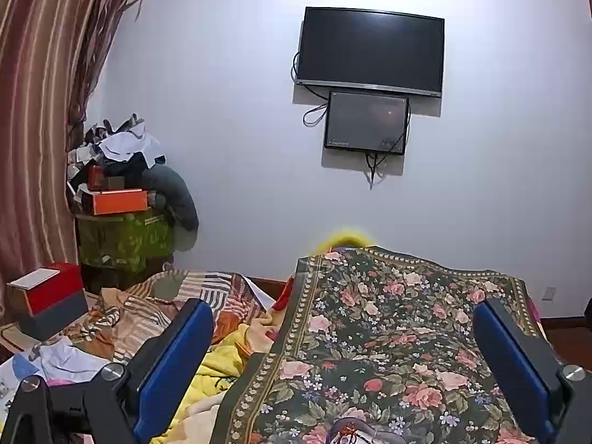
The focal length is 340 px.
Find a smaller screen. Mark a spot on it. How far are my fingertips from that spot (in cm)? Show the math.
Where the fingertips would meet: at (343, 297), depth ≈ 13.1 cm
Smaller screen: at (367, 123), depth ≈ 157.9 cm
Ahead = object depth − fingertip depth = 157.9 − 13.1 = 144.8 cm
Right of the fingertips ≈ 11.1 cm
Down from the fingertips ≈ -45.3 cm
Distance = √(ahead² + right² + down²) = √(144.8² + 11.1² + (-45.3)²) = 152.1 cm
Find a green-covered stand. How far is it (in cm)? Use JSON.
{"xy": [124, 240], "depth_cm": 133.1}
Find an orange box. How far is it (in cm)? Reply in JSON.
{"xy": [119, 201], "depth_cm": 129.2}
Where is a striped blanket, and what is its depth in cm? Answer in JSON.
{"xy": [162, 300], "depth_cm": 101.1}
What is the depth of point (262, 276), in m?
1.809
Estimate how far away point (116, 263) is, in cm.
135.0
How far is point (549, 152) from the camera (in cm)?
161.4
